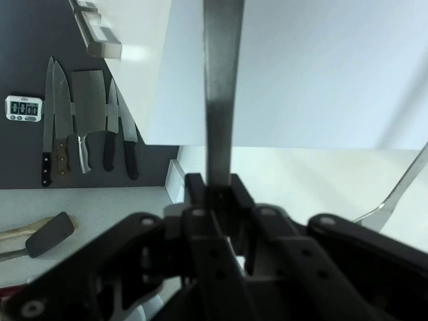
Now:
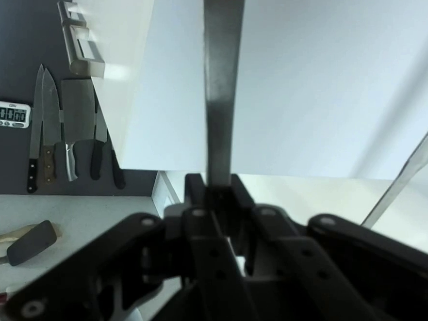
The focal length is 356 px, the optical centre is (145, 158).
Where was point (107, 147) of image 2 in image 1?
[119, 138]
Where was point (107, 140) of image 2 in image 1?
[118, 131]
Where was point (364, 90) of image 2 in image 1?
[390, 57]
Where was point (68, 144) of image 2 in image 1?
[80, 137]
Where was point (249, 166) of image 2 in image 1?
[274, 139]
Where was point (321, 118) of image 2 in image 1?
[346, 88]
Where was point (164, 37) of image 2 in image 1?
[188, 8]
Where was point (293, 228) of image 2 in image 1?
on the gripper
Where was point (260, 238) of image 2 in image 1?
on the gripper
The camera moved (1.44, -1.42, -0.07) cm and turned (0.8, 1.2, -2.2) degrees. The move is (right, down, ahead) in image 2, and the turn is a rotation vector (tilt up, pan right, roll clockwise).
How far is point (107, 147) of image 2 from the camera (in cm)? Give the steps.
Same point in image 1: (119, 138)
Lens distortion: small
Without the rotation = (119, 138) rotated by (-0.8, -1.2, 2.2) degrees = (112, 142)
Parallax in x = 112 − 107 = 5 px, too small to triangulate
Depth ≈ 100.3 cm
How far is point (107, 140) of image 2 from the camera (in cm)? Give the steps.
Same point in image 1: (118, 131)
Lens distortion: small
Without the rotation = (118, 131) rotated by (-0.8, -1.2, 2.2) degrees = (111, 135)
Parallax in y = 135 − 140 = -5 px, too small to triangulate
Depth ≈ 99.4 cm
